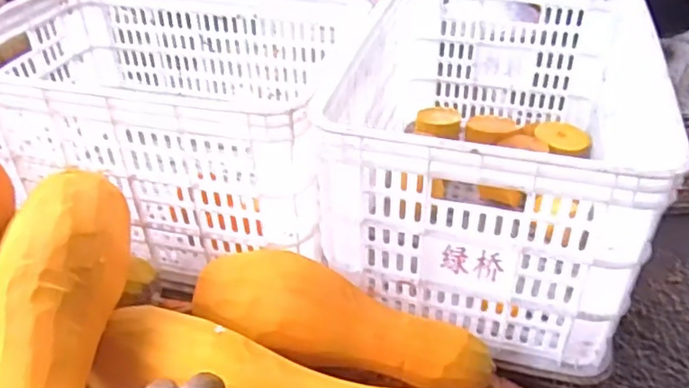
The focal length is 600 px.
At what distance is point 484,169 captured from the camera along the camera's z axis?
550mm

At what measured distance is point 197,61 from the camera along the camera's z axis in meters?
0.99

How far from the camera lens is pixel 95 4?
0.97 m

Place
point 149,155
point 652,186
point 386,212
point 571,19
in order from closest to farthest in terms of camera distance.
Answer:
point 652,186, point 386,212, point 149,155, point 571,19

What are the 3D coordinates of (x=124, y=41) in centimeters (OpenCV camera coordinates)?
(-37.0, -25.5, 99.7)

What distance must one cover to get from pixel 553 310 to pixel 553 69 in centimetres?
48.7

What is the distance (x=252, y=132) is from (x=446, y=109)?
0.51 m

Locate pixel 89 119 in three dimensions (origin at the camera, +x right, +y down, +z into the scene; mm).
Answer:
(-292, -85, 682)

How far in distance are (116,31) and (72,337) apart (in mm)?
624

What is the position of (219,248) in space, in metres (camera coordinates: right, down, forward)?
(-0.157, 0.068, 0.754)

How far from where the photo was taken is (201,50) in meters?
0.98

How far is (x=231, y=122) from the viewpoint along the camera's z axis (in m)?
0.63

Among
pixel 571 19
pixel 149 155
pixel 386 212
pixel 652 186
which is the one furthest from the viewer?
pixel 571 19

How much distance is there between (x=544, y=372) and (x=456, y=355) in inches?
5.06

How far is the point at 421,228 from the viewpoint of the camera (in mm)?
626

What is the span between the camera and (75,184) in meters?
0.65

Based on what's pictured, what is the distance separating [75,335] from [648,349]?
0.92m

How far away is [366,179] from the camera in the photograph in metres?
0.60

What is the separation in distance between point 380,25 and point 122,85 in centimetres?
51.0

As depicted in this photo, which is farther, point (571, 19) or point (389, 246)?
point (571, 19)

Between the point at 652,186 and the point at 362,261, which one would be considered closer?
the point at 652,186

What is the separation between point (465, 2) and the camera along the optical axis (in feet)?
3.15
